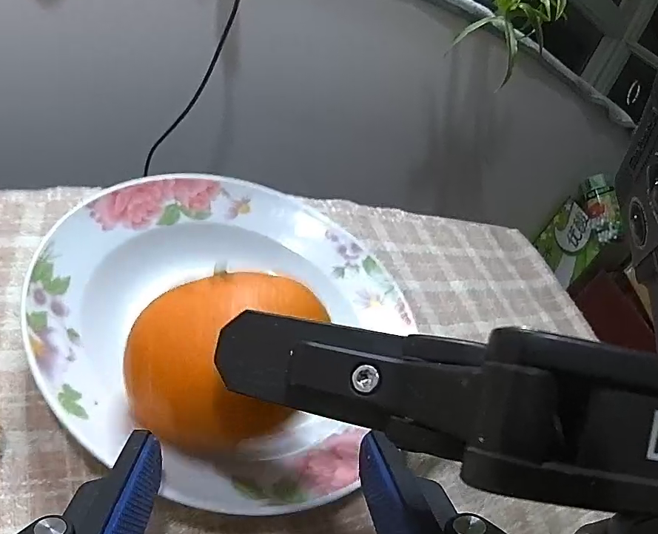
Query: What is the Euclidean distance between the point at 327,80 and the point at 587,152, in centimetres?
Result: 53.2 centimetres.
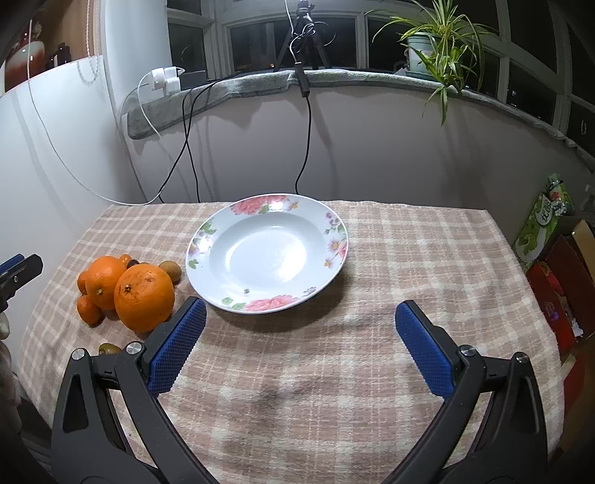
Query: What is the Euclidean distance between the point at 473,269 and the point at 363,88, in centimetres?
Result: 34.9 centimetres.
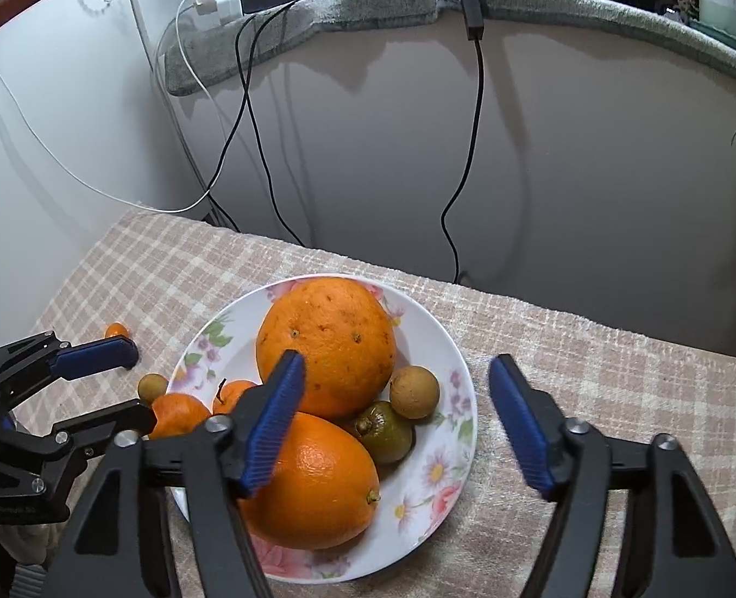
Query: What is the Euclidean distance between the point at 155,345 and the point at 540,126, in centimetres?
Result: 38.3 centimetres.
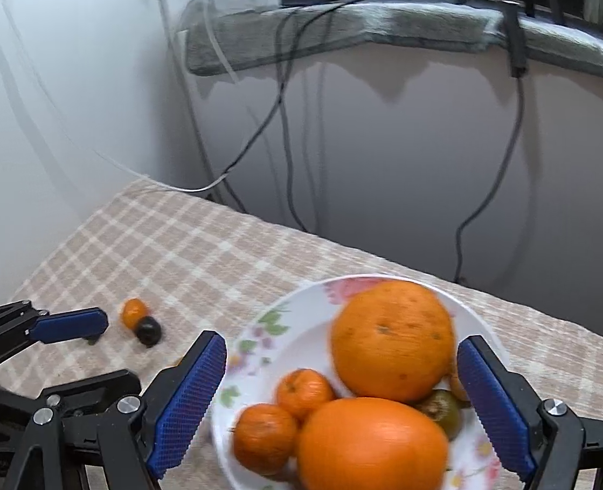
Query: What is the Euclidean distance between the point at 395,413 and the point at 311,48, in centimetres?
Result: 35.8 centimetres.
